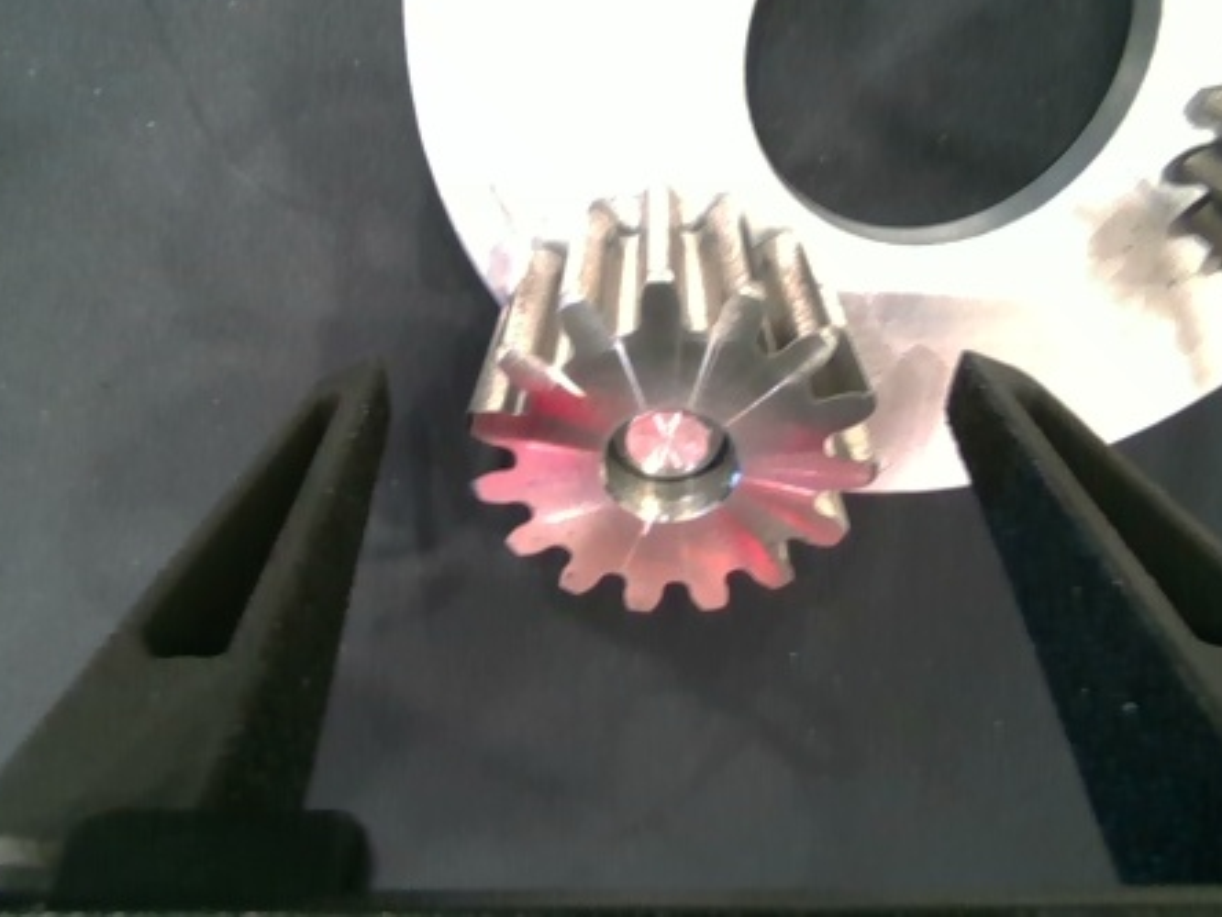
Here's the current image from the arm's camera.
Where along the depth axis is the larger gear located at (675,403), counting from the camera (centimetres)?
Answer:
about 10.4 cm
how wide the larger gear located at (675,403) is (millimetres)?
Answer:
about 46 mm
